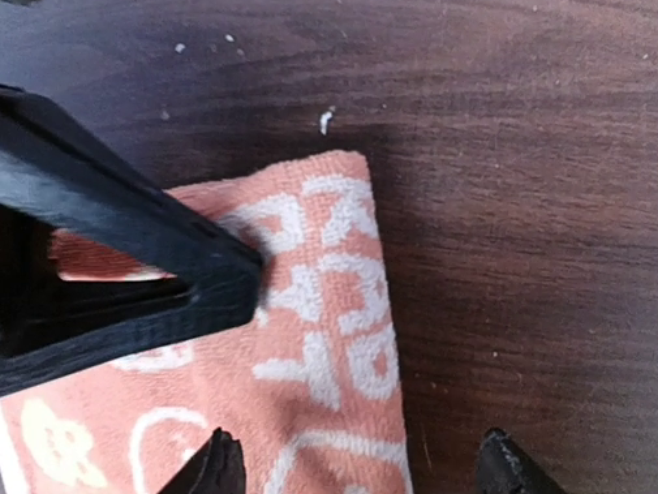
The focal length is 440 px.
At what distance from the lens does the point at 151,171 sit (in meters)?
0.147

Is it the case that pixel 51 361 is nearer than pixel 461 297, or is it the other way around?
pixel 51 361

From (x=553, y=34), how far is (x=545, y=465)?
4.81 inches

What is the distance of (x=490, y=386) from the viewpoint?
0.110 meters

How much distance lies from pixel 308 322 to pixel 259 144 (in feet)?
0.201

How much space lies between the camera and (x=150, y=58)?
148 millimetres

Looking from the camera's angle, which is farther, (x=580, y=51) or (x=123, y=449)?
(x=123, y=449)

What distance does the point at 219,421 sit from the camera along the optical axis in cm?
11.8

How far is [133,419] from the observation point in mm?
131

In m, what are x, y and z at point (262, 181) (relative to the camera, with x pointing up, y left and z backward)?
(0.015, 0.016, -0.104)

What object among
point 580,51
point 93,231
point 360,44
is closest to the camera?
point 93,231

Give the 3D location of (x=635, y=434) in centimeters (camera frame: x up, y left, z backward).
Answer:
(-5.5, -8.5, -9.6)

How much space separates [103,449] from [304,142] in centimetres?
13.0

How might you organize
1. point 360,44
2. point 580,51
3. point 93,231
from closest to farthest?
point 93,231 → point 580,51 → point 360,44

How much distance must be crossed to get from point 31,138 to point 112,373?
3.49 inches

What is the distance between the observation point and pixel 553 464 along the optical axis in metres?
0.104

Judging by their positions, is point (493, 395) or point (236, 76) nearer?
point (493, 395)

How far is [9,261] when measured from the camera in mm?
81

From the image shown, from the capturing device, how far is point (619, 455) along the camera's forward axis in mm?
97

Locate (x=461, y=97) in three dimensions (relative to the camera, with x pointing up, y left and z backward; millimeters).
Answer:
(41, -36, -112)

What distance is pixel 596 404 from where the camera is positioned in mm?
100

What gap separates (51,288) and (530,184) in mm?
128

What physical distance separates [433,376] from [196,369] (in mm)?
66
